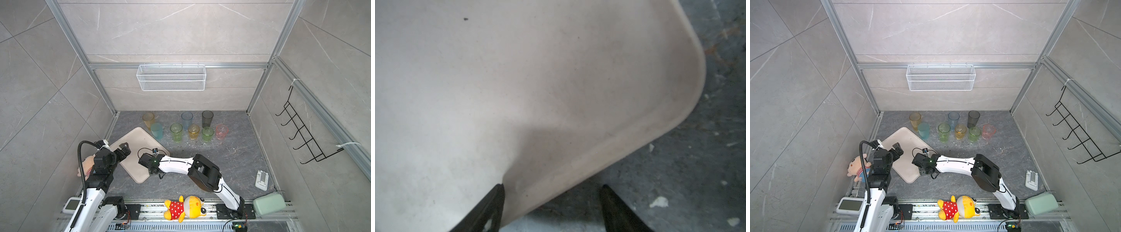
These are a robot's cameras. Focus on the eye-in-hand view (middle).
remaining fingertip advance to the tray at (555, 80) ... 0.030 m.
